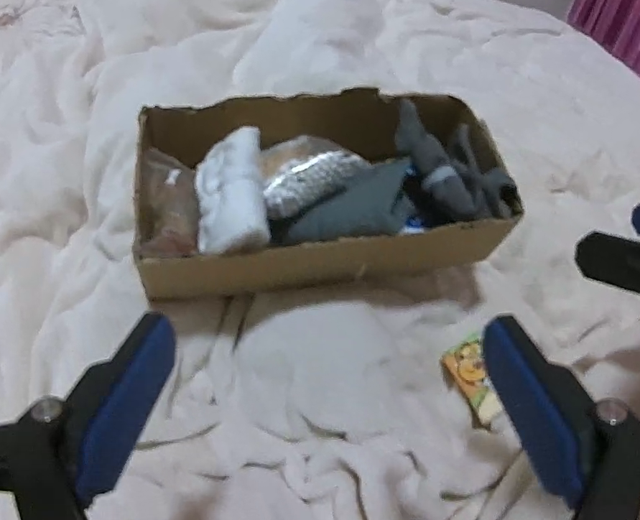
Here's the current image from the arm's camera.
Q1. How much further from the lens than the point at (113, 370) is the point at (373, 442)? Measure in cm. Tell me briefly.
A1. The point at (373, 442) is farther by 16.0 centimeters.

Q2. Estimate depth: the small printed packet. Measure in cm. Tell me briefly. Write "None" for anything that's not in the picture.
A2. 27.8 centimeters.

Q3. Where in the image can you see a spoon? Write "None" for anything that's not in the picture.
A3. None

Q4. camera to the point at (593, 320) distance pls
Measure in cm. Tell me briefly.
A4. The depth is 36.0 centimeters.

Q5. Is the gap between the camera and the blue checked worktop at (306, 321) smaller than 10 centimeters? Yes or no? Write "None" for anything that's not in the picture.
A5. None

Q6. Depth to the white roll, please. Measure in cm. Tell me briefly. Write "None" for anything that's not in the picture.
A6. 24.7 centimeters from the camera.

